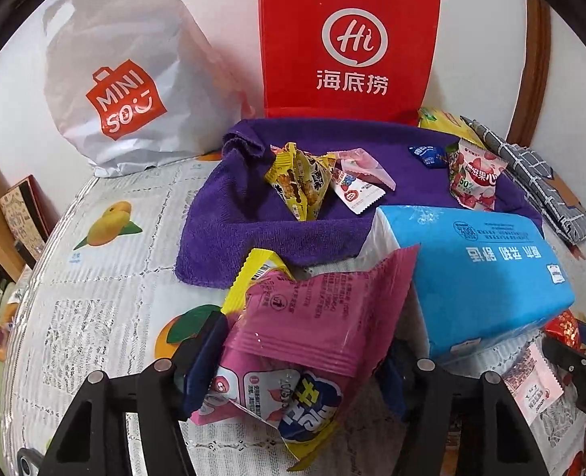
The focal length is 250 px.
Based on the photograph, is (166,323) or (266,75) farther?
(266,75)

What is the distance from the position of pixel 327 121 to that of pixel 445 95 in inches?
13.06

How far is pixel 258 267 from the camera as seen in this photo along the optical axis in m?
0.127

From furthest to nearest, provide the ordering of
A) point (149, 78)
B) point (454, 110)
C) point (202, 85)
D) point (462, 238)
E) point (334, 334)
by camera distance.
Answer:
point (454, 110), point (202, 85), point (149, 78), point (462, 238), point (334, 334)

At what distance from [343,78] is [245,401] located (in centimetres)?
33.1

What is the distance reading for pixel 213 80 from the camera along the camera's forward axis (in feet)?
0.778

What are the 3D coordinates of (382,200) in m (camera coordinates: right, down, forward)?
(0.083, -0.036, 0.218)

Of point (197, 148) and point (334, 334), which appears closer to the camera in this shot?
point (334, 334)

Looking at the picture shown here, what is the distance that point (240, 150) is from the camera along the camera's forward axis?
22.6 cm

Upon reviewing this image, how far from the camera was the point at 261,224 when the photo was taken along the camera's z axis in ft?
0.475

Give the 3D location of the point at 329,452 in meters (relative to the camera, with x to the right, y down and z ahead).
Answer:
(0.018, 0.104, 0.086)

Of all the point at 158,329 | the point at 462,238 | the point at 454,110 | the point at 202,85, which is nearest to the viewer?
the point at 462,238

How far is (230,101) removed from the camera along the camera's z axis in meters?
0.274

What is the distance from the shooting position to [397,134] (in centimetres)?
30.2

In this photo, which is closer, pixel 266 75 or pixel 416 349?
pixel 416 349

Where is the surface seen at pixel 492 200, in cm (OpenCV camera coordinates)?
(22.0, -4.6, 20.5)

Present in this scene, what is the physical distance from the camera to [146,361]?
0.116 m

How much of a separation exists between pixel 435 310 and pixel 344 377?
0.045 m

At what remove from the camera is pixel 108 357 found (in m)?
0.113

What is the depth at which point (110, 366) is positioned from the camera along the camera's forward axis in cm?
10.9

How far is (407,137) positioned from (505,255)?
25.7cm

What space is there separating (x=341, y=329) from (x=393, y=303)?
2.3 cm

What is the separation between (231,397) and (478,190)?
0.279 meters
